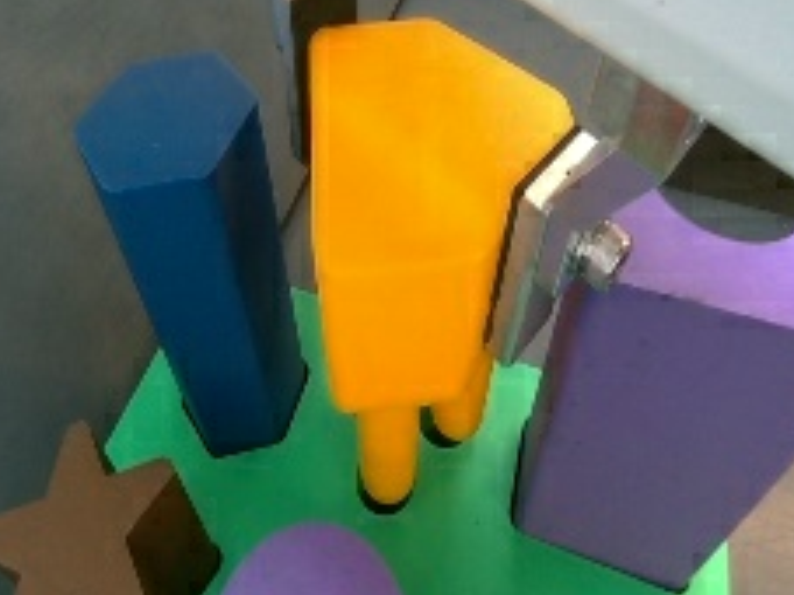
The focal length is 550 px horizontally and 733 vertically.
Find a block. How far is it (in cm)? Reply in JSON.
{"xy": [176, 152], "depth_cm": 14.2}
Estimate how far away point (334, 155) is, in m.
0.12
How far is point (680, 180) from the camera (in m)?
0.35
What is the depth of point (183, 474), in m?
0.21
